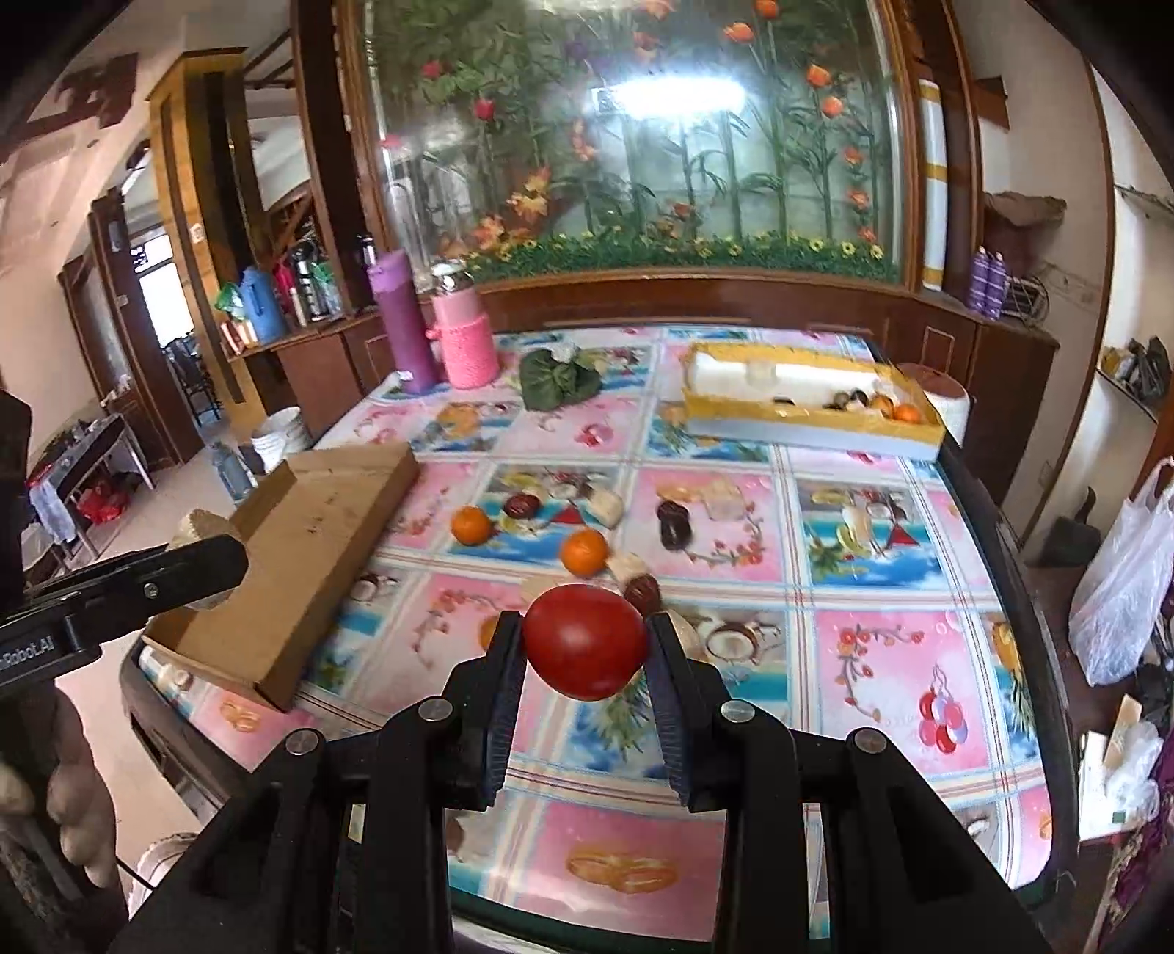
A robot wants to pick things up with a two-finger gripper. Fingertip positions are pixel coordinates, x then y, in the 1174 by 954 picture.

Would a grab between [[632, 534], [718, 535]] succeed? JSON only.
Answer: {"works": true}

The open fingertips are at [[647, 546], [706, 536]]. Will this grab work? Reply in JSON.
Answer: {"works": true}

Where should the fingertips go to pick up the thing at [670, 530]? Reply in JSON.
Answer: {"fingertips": [[647, 537], [704, 539]]}

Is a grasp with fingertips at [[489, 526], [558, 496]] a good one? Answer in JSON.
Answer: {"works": false, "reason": "blocked"}

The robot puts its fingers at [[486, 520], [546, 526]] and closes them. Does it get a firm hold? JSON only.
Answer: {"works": false, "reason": "slips"}

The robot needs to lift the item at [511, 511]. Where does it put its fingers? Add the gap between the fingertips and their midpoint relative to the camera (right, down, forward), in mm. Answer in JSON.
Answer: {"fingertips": [[486, 511], [561, 509]], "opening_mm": 70, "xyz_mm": [-51, 3, 396]}

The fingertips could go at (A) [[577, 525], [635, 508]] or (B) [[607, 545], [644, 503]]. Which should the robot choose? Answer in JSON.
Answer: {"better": "A", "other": "slips"}

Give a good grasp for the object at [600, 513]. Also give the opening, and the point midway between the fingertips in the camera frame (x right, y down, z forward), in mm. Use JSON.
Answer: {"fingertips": [[576, 520], [636, 512]], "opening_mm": 50, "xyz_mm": [21, 8, 374]}

